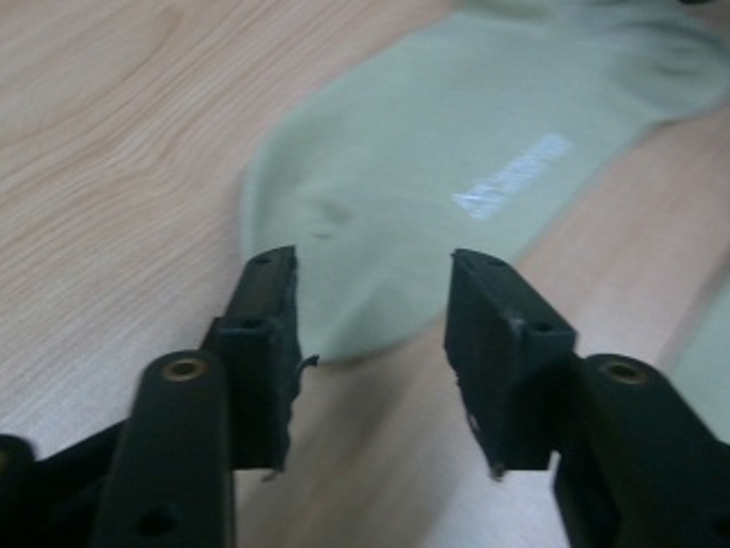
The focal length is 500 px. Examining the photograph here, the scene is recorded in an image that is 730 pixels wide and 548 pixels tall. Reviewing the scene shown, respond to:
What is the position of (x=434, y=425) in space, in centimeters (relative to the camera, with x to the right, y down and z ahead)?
(1.7, 3.8, 12.6)

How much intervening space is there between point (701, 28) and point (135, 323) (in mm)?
222

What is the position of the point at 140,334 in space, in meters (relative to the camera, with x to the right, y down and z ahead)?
(-0.060, 0.016, 0.127)

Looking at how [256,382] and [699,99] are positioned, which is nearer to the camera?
[256,382]

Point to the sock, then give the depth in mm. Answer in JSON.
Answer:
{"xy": [482, 147], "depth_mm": 159}

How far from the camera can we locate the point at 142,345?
126 millimetres

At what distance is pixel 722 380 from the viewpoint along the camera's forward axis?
13.7cm

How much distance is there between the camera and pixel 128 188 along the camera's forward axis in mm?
144

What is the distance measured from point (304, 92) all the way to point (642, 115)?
11.3 centimetres

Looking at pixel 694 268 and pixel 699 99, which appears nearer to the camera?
pixel 694 268

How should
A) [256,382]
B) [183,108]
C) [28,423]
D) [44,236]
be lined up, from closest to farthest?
[256,382] → [28,423] → [44,236] → [183,108]

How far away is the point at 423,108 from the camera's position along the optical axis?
0.16 meters

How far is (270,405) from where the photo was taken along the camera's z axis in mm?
74

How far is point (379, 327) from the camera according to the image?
134 mm

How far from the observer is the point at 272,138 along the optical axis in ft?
0.50

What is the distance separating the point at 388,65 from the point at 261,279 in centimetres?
11.1

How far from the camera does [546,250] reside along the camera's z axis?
14.9 cm

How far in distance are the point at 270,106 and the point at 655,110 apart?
130 millimetres
